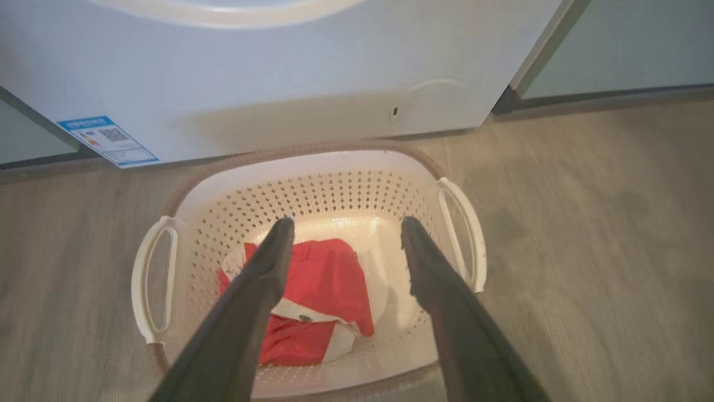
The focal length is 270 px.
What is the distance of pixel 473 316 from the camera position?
0.066 m

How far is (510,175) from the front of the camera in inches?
18.66

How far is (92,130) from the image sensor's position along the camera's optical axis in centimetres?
35.1

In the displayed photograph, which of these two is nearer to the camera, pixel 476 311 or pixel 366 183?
pixel 476 311

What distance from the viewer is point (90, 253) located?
16.47 inches

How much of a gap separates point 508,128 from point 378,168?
0.330 m

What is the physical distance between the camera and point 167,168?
0.479 m

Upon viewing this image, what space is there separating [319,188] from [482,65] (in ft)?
0.865

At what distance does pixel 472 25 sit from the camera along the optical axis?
290 millimetres

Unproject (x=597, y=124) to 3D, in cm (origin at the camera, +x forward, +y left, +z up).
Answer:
(53.2, -48.6, 13.5)

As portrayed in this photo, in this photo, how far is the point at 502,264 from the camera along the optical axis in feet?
1.341

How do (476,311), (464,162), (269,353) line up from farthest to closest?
(464,162) > (269,353) > (476,311)

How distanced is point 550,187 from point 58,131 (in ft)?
2.448

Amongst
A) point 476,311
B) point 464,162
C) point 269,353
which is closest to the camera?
point 476,311

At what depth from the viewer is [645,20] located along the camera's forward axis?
317mm

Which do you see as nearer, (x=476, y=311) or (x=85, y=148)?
(x=476, y=311)

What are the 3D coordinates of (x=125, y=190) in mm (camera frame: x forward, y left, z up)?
(465, 401, 4)

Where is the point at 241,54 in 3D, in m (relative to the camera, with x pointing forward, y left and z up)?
(0.284, 0.120, 0.145)

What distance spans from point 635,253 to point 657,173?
19.6 centimetres

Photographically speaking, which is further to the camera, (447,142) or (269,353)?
(447,142)

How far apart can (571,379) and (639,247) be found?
0.815 ft

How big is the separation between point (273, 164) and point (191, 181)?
8.8 cm

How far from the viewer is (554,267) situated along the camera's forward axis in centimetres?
40.8
